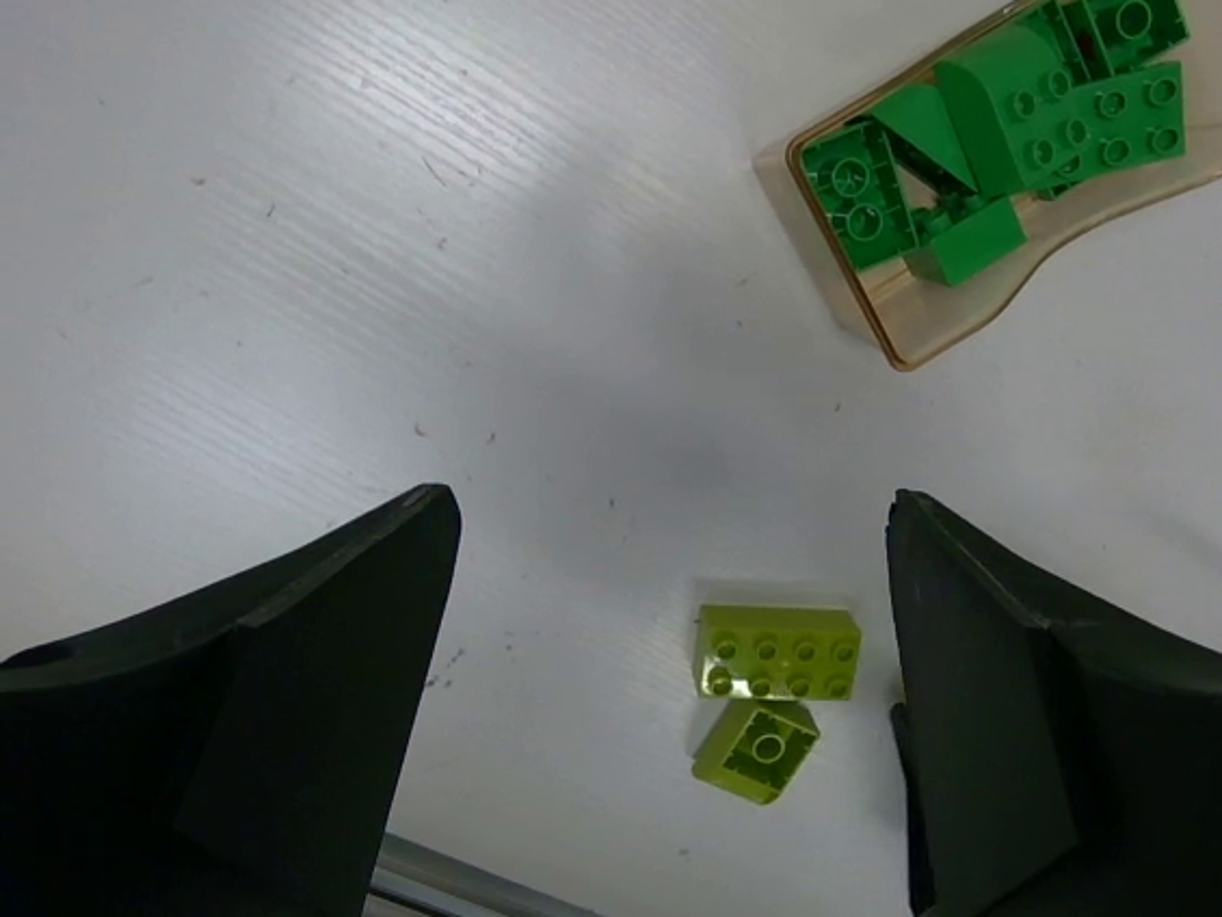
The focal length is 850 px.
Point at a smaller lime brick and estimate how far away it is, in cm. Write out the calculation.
Pixel: (758, 747)
Endpoints: (728, 790), (785, 703)
Span in pixels = √((785 − 728)² + (790 − 703)²) = 104 px
True span ≈ 4.3 cm
Depth = focal length × true span ÷ span in pixels = 850 × 4.3 ÷ 104 = 35.1 cm
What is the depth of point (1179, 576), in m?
0.38
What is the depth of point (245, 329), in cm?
29.3
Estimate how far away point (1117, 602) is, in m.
0.37
